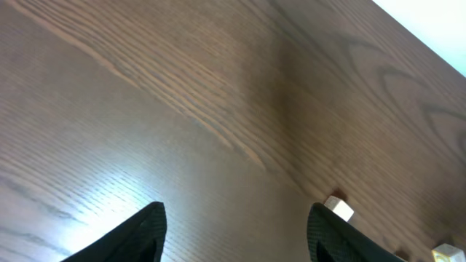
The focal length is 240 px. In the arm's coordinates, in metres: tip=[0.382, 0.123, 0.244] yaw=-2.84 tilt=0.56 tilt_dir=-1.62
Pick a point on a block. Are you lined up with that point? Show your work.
Block: at (336, 204)
Where the gripper would land: (196, 165)
Gap right in the image ≈ 0.207 m
Gap up in the image ≈ -0.058 m
Image right, in the arm's axes = (cos(yaw), sin(yaw)) = (cos(-2.84), sin(-2.84)) = (-0.955, -0.297)
Image up, in the arm's axes = (-sin(yaw), cos(yaw)) = (0.297, -0.955)
Move = gap right · image right + gap up · image up = 0.207 · (-0.955, -0.297) + (-0.058) · (0.297, -0.955) = (-0.215, -0.006) m
Target = tip + move = (0.382, 0.123) + (-0.215, -0.006) = (0.167, 0.117) m
Distance to move = √((-0.215)² + (-0.006)²) = 0.215 m
Lined up (within 0.02 m)? 0.215 ≥ 0.02, so no
